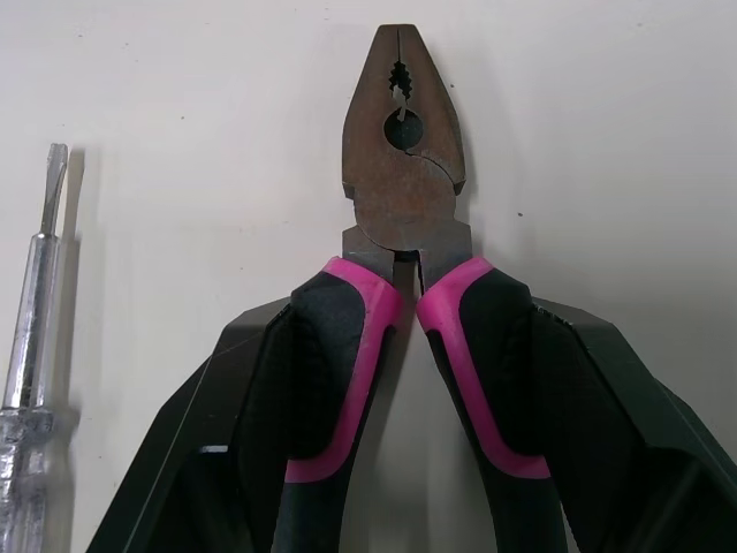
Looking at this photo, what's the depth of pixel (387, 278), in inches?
Roughly 3.8in
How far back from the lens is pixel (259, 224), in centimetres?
Roughly 10.3cm
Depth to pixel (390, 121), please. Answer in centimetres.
Roughly 10.8cm
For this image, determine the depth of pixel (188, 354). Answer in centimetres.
Roughly 9.8cm
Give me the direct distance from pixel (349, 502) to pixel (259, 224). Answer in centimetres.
Roughly 6.2cm
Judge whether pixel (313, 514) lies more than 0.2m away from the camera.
Nope
